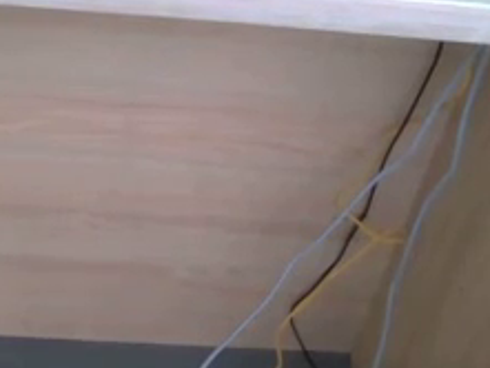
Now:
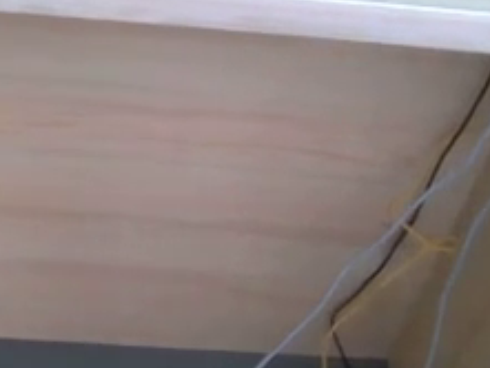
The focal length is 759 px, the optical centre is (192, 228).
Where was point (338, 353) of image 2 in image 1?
[297, 346]
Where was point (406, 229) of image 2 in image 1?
[356, 221]
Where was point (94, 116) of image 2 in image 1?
[40, 109]
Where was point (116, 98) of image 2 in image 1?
[61, 91]
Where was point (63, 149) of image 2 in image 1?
[11, 143]
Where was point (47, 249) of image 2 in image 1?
[2, 244]
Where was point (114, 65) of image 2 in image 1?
[57, 58]
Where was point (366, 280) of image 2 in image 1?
[322, 272]
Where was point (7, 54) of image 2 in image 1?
out of view
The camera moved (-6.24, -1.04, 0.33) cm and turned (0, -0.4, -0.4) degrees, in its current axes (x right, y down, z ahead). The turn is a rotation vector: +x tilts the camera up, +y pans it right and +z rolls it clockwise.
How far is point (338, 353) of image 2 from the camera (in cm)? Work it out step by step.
Match in image 1: (297, 346)
Lens distortion: small
Corrected for the turn = (297, 346) rotated by (0, 0.4, 0.4) degrees = (302, 347)
Parallax in x = 302 - 338 = -36 px
Pixels from centre = 302 - 192 = 110 px
Depth = (focal length * move right - pixels from centre * move ahead) / parallax = (759 * (-6.24) - 110 * 0.33) / (-36) = (-4736.16 - 36.3) / (-36) = -4772.46 / (-36) = 132.6 cm
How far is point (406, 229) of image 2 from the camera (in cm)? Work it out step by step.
Match in image 1: (356, 221)
Lens distortion: small
Corrected for the turn = (356, 221) rotated by (0, 0.4, 0.4) degrees = (362, 222)
Parallax in x = 362 - 406 = -44 px
Pixels from centre = 362 - 192 = 170 px
Depth = (focal length * move right - pixels from centre * move ahead) / parallax = (759 * (-6.24) - 170 * 0.33) / (-44) = (-4736.16 - 56.1) / (-44) = -4792.26 / (-44) = 108.9 cm
